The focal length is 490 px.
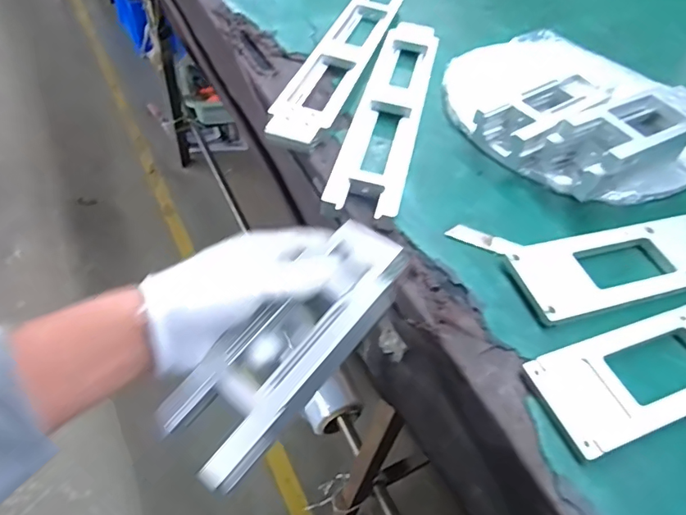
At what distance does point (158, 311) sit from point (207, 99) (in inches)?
49.24

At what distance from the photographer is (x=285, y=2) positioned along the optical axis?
770mm

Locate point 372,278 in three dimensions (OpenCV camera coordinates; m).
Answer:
(0.020, 0.014, 0.341)

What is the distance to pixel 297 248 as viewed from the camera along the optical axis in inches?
14.30

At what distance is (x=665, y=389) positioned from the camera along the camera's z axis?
388 mm

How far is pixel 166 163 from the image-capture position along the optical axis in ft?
4.912

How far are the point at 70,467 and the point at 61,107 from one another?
4.498ft

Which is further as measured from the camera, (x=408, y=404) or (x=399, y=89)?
(x=399, y=89)

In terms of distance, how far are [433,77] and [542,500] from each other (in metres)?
0.513

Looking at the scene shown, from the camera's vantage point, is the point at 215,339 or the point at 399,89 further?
the point at 399,89

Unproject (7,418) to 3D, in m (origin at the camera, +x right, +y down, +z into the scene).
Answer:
(-0.193, 0.093, 0.284)

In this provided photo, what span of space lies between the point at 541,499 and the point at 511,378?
0.088 meters

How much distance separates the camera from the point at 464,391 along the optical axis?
39.5cm

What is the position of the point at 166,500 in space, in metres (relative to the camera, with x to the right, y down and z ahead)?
(-0.335, 0.462, 0.936)

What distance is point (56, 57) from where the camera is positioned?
174.4cm

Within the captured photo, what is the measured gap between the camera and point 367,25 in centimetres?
73.8

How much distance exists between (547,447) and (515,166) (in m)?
0.309

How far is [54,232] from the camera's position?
4.513 ft

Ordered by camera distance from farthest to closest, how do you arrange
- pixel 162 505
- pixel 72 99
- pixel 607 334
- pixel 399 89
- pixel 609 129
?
pixel 72 99 > pixel 162 505 > pixel 399 89 > pixel 609 129 > pixel 607 334

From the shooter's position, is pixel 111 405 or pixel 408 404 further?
pixel 111 405

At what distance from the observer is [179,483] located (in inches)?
37.44

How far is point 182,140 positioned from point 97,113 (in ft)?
1.904

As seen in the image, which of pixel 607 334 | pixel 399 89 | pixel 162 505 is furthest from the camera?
pixel 162 505
